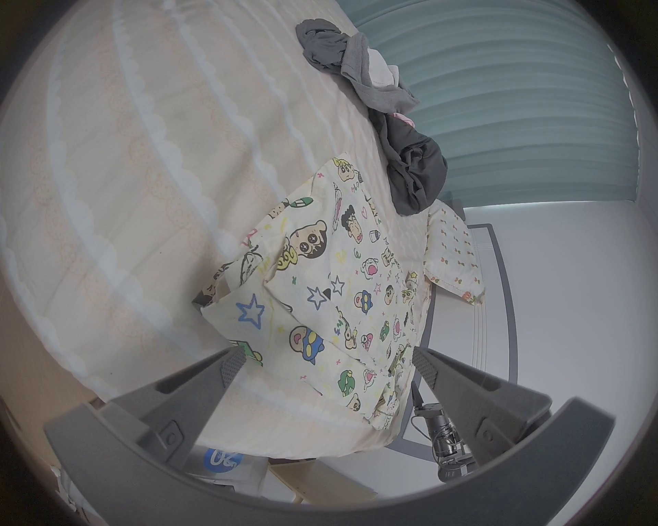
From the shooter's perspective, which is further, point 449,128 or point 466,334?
point 449,128

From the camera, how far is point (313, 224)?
0.194 meters

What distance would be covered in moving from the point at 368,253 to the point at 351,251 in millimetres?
61

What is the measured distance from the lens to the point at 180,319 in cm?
9.9

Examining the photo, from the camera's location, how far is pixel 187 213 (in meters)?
0.107

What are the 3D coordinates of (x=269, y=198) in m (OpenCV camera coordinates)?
(-0.058, -0.063, 0.165)

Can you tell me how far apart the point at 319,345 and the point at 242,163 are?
205 mm

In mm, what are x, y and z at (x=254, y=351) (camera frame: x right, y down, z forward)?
(-61, 73, 131)

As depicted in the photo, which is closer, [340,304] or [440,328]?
[340,304]

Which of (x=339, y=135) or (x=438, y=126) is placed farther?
(x=438, y=126)

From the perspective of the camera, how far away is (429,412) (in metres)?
0.330

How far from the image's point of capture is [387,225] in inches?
15.56

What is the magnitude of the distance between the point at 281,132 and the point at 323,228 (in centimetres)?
12.6

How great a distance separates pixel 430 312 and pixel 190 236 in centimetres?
104.2

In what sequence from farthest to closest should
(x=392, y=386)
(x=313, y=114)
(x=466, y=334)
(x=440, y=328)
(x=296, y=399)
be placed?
1. (x=440, y=328)
2. (x=466, y=334)
3. (x=392, y=386)
4. (x=313, y=114)
5. (x=296, y=399)

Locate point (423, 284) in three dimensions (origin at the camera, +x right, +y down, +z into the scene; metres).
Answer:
(0.442, 0.101, 0.763)

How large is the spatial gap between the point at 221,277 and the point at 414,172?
0.473 meters

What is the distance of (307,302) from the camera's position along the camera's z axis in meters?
0.172

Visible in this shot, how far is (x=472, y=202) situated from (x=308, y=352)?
1.835 meters

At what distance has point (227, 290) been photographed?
113 mm

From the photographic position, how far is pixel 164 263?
95mm

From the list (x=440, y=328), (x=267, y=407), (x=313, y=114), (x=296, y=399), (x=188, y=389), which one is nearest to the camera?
(x=188, y=389)

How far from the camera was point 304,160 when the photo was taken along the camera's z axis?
0.204 meters
